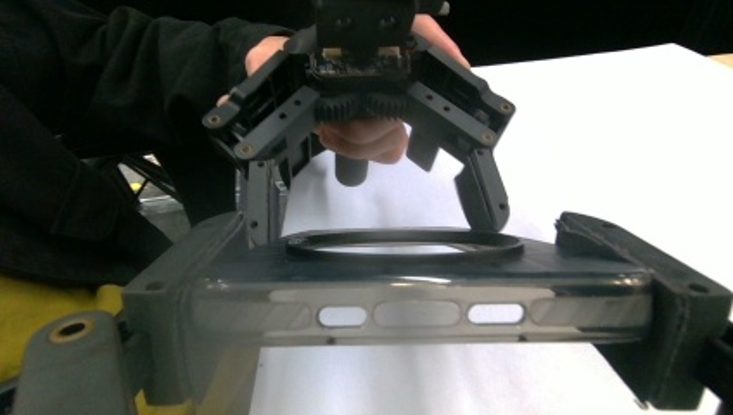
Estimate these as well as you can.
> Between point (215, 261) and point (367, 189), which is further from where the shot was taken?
point (367, 189)
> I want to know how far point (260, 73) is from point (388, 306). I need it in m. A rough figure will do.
about 0.15m
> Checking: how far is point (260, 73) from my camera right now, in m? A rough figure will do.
about 0.18m
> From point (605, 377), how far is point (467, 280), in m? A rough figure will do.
about 0.19m
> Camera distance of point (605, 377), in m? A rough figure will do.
about 0.20m
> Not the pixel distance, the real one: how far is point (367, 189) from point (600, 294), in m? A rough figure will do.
about 0.28m
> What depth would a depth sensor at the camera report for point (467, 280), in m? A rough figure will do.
about 0.06m
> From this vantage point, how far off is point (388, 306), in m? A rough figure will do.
about 0.07m
